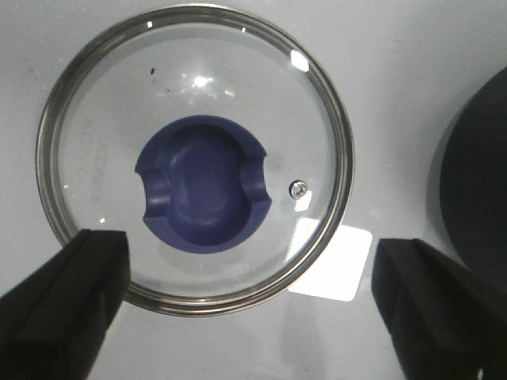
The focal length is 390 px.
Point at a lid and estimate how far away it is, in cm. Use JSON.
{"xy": [194, 132], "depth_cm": 16.3}
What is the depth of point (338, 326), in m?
0.247
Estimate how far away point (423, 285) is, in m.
0.087
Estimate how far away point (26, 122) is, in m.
0.203
